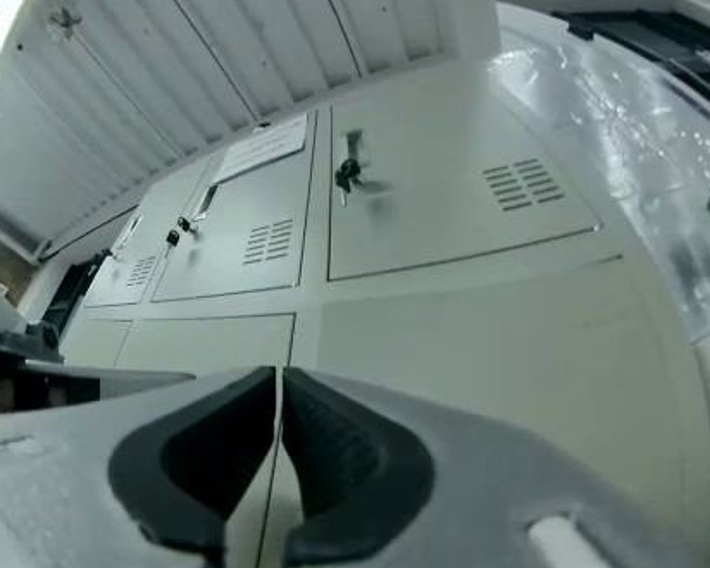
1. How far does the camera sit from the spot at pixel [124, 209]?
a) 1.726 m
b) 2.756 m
a)
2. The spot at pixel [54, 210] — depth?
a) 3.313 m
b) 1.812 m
b)
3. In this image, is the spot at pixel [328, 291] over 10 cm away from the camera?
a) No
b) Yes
b)
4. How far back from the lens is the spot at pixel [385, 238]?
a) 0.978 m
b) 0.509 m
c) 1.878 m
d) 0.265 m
d)
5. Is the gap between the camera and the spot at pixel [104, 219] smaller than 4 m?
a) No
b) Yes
b)
